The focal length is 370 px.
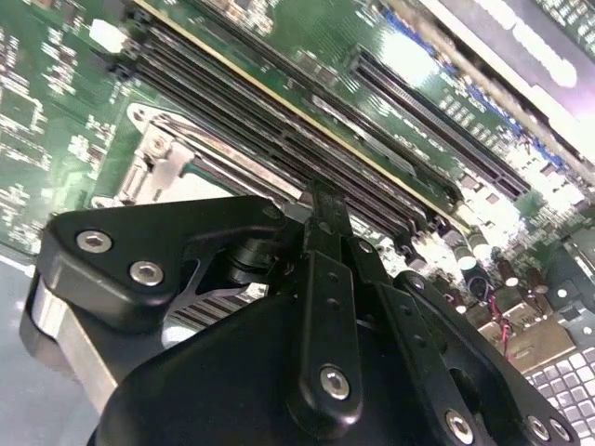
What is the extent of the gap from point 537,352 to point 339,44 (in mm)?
170

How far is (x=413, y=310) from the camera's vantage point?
0.093 metres

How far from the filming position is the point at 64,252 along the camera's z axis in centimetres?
6.6

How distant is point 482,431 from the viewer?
0.067m

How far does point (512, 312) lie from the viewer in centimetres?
18.5

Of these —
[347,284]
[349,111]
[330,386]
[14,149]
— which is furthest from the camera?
[14,149]

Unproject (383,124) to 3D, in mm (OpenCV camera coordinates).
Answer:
(36, -39, 149)

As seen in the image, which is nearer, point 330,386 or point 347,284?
point 330,386

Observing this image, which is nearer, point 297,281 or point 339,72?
point 297,281

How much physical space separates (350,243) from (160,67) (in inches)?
3.88

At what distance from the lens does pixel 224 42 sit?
0.118 metres

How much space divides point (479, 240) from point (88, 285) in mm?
165

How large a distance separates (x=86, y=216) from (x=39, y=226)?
0.154 m

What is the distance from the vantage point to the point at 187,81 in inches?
5.60

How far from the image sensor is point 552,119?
0.073 meters

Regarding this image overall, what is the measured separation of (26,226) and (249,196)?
157 mm

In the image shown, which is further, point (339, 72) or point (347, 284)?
point (339, 72)

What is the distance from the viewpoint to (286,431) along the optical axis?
2.30 inches

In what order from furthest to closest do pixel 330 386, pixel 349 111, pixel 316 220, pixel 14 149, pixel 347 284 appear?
pixel 14 149
pixel 349 111
pixel 316 220
pixel 347 284
pixel 330 386

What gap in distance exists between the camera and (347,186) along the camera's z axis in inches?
6.50

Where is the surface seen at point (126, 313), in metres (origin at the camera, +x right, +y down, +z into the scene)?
(-0.031, 0.017, 0.067)

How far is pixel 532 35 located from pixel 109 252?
3.46 inches

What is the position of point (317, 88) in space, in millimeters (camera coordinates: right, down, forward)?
(8, -50, 139)
